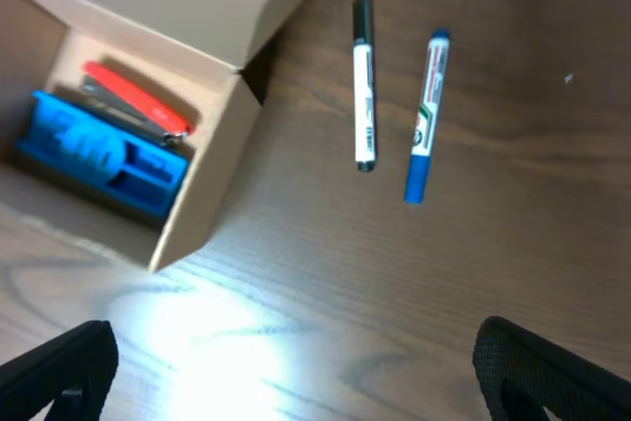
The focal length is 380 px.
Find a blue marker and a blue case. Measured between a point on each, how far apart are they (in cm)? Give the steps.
Blue marker: at (440, 40), depth ≈ 30.1 cm
Blue case: at (88, 149), depth ≈ 31.0 cm
Offset in the image plane ≈ 29.5 cm
Depth offset = 31.0 - 30.1 = 0.9 cm
Distance = √(offset in the image plane² + depth offset²) = √(29.5² + 0.9²) = 29.5 cm
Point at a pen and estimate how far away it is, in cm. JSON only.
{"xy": [360, 129], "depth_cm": 30.7}
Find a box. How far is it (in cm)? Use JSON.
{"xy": [8, 44], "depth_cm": 28.7}
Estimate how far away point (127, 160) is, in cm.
31.5
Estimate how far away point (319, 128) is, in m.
0.32
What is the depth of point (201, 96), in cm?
32.7
